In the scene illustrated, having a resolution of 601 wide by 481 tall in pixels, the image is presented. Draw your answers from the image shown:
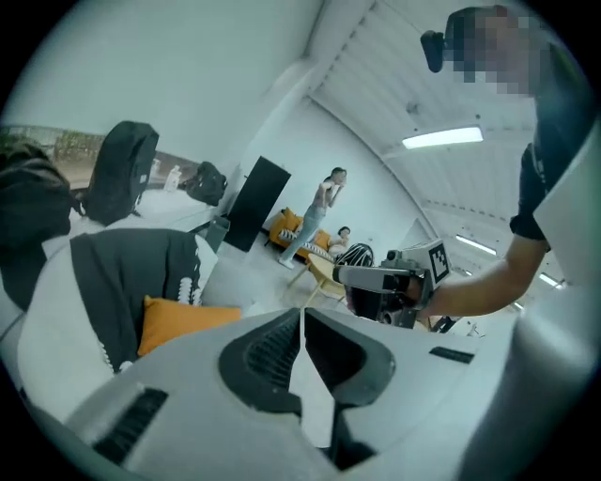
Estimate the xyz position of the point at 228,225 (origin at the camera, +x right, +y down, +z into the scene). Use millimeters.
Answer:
(-688, -116, 1284)

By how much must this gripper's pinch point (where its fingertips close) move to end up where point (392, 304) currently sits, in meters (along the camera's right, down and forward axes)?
(0.133, 0.049, 0.073)

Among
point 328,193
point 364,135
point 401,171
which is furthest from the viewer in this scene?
point 401,171

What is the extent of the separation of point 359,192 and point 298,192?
4.308 ft

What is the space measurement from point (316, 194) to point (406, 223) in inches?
125.33

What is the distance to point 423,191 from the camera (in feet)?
9.087

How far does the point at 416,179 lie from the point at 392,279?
383.4cm

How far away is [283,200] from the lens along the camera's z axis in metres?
2.560

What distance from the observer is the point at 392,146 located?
2.240 metres

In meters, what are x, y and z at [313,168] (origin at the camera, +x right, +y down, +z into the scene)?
(0.249, -1.293, 2.477)

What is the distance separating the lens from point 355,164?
2599mm

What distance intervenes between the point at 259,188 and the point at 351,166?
209.6cm

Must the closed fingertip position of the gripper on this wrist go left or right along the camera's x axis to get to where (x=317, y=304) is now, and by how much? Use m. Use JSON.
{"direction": "right", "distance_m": 0.201}

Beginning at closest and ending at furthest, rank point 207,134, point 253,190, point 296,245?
point 207,134 < point 253,190 < point 296,245

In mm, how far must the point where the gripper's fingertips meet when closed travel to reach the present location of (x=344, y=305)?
2035

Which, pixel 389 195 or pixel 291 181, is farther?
pixel 389 195

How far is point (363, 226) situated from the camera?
10.043 ft

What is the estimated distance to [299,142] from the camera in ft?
7.476

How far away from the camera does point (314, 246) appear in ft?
7.735

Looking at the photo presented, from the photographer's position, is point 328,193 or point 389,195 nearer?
point 328,193

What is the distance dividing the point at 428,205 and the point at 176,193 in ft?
15.878

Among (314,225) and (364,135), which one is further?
(364,135)

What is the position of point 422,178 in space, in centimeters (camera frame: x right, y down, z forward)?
(271.7, -131.3, 243.4)

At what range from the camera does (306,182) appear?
2535mm

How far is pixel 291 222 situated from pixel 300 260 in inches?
26.31

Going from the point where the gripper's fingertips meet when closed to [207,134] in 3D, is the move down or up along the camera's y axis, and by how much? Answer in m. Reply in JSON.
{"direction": "up", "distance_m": 0.861}

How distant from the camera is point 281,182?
4.707 ft
